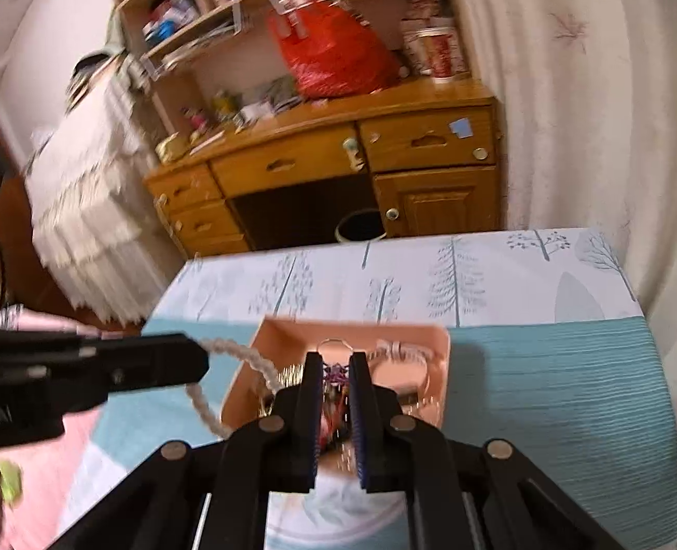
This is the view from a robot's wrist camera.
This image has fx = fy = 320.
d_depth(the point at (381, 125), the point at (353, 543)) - 21.4 in.
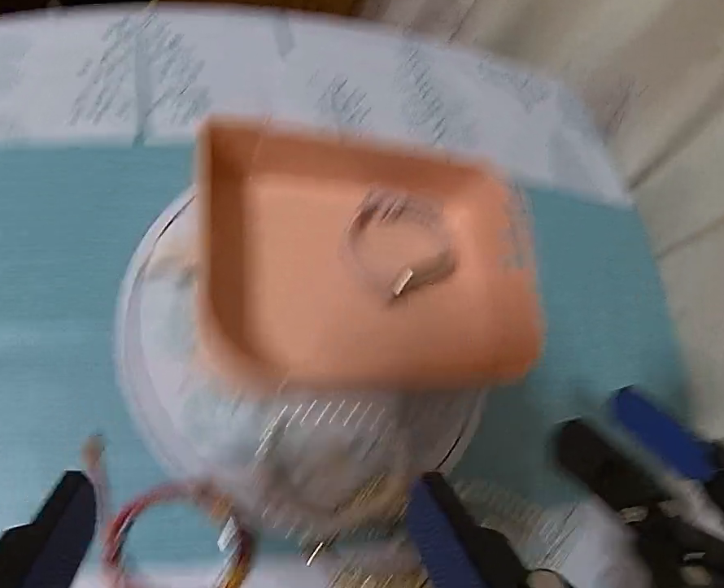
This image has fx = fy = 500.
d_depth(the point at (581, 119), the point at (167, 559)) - 10.4 in.
